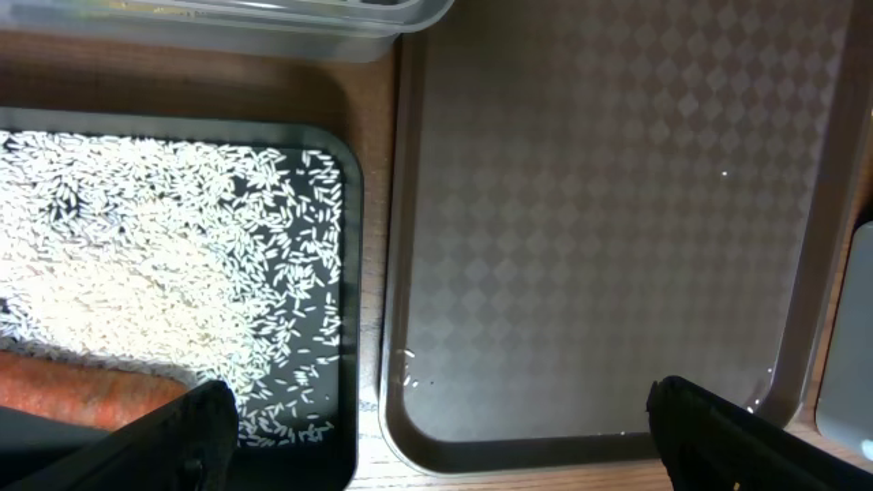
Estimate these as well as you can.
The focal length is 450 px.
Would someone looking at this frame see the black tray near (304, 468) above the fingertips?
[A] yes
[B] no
B
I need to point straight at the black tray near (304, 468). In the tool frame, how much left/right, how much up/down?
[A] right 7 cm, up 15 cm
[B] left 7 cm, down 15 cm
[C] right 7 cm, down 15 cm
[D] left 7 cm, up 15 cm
B
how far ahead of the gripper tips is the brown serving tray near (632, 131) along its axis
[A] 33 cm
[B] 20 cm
B
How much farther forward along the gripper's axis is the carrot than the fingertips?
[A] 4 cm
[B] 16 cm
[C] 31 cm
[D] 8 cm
D
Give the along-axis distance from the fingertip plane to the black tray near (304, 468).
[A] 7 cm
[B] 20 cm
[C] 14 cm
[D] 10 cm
D
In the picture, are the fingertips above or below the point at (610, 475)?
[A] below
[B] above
B
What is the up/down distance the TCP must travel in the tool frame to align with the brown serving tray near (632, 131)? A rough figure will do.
up 2 cm
